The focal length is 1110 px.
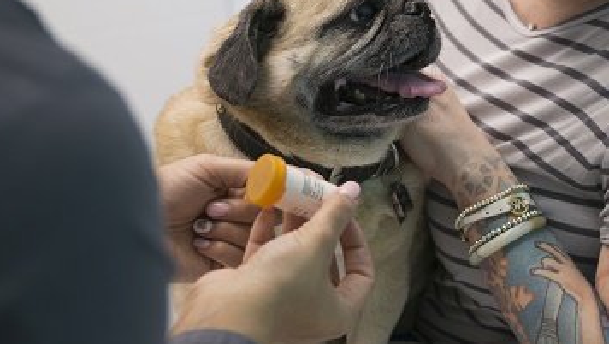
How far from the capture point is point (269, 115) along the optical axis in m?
1.36

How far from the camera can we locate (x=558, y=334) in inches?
42.9

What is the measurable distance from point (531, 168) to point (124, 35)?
1616mm

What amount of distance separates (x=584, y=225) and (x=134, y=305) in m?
0.79

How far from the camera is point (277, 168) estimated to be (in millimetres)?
943

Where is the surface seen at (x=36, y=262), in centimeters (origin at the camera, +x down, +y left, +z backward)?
(3, 10, -43)

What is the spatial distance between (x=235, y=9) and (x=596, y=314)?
6.49ft

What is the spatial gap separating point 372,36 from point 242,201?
366 mm

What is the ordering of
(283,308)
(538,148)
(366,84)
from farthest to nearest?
(366,84) > (538,148) > (283,308)

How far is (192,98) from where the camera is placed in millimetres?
1441

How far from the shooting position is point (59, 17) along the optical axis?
250 cm

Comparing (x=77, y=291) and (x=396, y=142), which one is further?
(x=396, y=142)

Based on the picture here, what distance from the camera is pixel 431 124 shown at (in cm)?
123

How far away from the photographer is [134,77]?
2664 millimetres

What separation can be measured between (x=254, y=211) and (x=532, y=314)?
298 mm

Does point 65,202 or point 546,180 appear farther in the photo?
point 546,180

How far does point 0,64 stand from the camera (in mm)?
435

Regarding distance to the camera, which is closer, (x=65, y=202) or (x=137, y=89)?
(x=65, y=202)

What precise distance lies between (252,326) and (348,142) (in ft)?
2.29

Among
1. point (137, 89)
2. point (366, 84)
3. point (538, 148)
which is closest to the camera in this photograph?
point (538, 148)

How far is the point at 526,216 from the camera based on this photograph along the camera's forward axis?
1.13 meters

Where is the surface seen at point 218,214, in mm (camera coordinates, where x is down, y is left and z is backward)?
(41, 82, -1092)

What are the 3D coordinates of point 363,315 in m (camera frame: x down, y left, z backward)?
(0.17, -0.07, -1.29)
